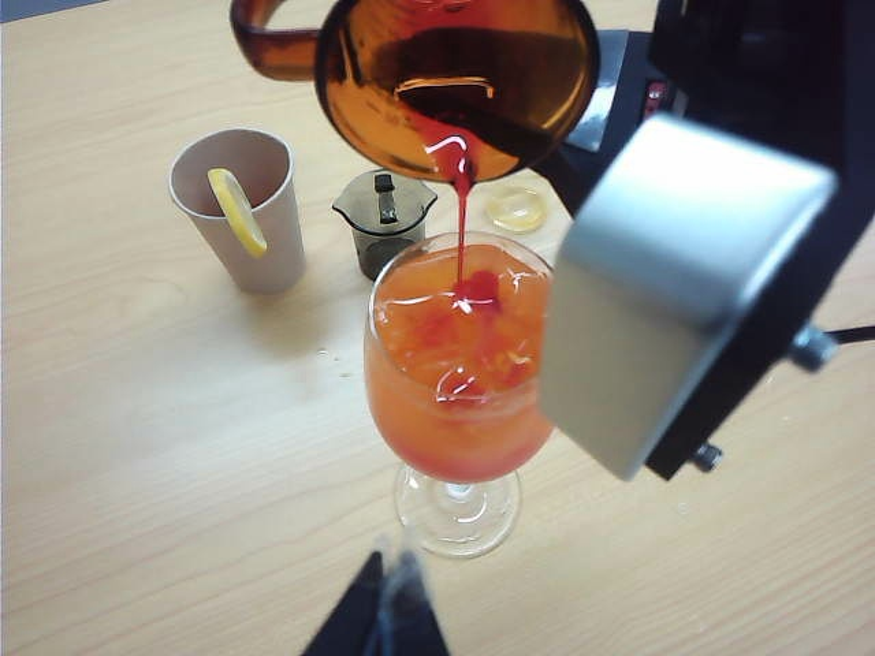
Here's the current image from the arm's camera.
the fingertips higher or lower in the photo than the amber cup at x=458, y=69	Lower
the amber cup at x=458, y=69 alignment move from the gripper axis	Right by 1.1cm / up by 6.2cm
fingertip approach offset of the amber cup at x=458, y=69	9.7cm
